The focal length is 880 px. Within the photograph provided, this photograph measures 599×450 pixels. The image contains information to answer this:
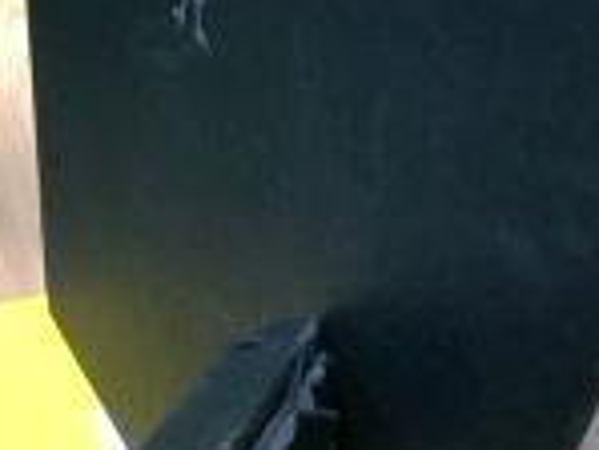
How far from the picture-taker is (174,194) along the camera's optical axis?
15.3cm

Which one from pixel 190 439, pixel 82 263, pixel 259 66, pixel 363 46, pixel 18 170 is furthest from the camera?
pixel 18 170

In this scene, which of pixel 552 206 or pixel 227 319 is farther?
pixel 227 319

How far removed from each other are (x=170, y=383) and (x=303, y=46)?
75 millimetres

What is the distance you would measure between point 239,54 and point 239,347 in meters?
0.05

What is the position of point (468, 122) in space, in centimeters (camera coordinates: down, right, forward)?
(-1.0, 1.7, 8.8)

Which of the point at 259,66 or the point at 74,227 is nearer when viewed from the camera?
the point at 259,66

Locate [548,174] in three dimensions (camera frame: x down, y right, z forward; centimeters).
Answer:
(-0.5, 2.3, 7.9)

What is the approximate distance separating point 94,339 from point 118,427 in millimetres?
20

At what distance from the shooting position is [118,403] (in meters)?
0.19

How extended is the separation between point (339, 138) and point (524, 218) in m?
0.03

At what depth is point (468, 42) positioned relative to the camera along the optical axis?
0.09 meters

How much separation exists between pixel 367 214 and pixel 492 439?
0.03 m

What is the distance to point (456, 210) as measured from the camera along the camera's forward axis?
3.59 inches

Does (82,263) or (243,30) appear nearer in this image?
(243,30)

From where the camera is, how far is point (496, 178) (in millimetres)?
85

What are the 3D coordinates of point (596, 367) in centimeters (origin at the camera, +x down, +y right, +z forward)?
(1.3, 2.7, 7.6)

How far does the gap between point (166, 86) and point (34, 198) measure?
8.83 inches

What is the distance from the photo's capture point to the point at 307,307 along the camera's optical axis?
4.19 inches

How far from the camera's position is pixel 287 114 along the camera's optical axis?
4.67 inches

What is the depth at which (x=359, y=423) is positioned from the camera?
3.65 inches

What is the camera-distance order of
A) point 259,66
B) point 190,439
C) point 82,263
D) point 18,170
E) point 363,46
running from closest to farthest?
1. point 190,439
2. point 363,46
3. point 259,66
4. point 82,263
5. point 18,170

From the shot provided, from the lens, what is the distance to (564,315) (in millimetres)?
79
